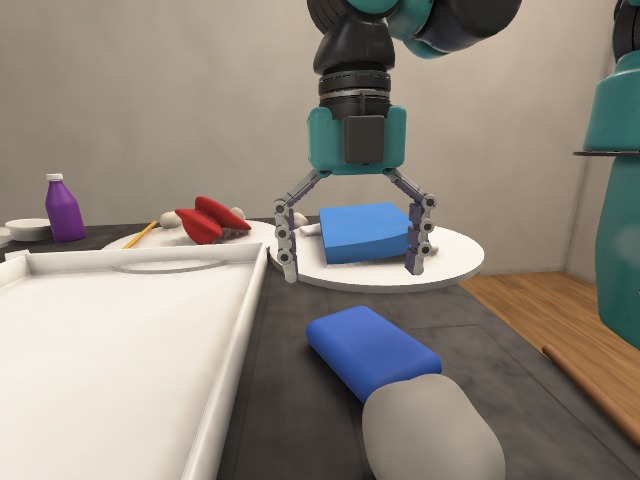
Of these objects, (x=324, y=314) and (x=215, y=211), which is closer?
(x=324, y=314)

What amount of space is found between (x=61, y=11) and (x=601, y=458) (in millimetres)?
2540

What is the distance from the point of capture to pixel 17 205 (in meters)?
1.915

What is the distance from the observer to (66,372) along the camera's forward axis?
12.34 inches

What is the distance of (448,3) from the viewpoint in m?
0.245

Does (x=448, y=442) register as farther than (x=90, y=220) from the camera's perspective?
No

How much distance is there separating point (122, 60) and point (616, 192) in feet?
7.278

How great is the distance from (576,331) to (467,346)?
1.756 metres

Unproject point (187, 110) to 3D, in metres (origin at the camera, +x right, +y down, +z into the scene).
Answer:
(-0.787, -0.769, 1.838)

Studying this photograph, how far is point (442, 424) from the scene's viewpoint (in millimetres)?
175

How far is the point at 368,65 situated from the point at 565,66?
8.019 ft

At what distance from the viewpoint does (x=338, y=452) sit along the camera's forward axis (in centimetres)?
22.8

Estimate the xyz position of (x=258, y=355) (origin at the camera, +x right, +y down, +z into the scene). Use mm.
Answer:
(-67, 126, 338)

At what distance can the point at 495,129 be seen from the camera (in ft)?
6.595

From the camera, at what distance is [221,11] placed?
171.0 cm

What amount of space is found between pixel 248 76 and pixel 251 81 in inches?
1.20

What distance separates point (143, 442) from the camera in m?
0.235

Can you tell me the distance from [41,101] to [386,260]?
225.1 cm

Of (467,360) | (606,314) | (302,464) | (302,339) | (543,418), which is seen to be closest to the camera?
(302,464)

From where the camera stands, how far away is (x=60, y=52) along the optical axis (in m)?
1.706

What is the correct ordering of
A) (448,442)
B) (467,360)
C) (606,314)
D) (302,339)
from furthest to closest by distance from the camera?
(606,314)
(302,339)
(467,360)
(448,442)

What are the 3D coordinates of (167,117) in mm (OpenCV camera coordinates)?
(-907, -728, 1840)

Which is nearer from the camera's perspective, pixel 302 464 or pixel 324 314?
pixel 302 464
